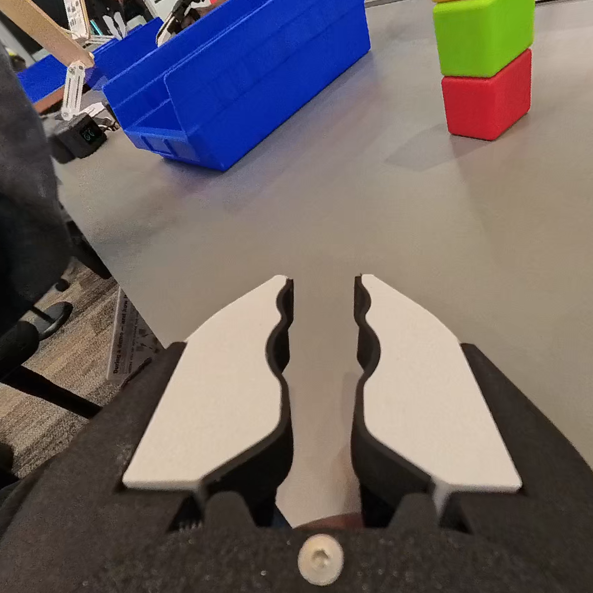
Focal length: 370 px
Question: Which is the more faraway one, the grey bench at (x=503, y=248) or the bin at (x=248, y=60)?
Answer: the bin

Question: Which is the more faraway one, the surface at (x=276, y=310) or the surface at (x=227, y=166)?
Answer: the surface at (x=227, y=166)

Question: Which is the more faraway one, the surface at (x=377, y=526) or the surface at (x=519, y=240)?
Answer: the surface at (x=519, y=240)

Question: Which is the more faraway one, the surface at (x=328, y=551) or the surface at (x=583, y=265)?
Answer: the surface at (x=583, y=265)

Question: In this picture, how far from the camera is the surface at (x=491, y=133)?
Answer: 9.7 inches

